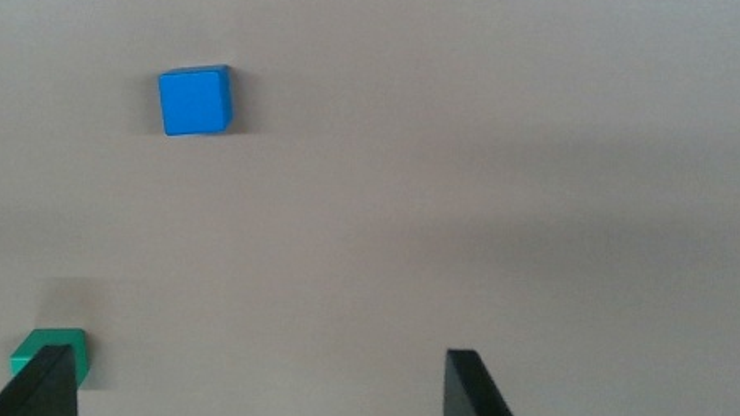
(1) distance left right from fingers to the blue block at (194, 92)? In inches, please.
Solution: left: 3.0
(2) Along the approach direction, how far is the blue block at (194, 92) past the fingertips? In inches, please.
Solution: 13.7
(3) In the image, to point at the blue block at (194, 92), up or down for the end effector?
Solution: up
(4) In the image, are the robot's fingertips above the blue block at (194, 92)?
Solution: no
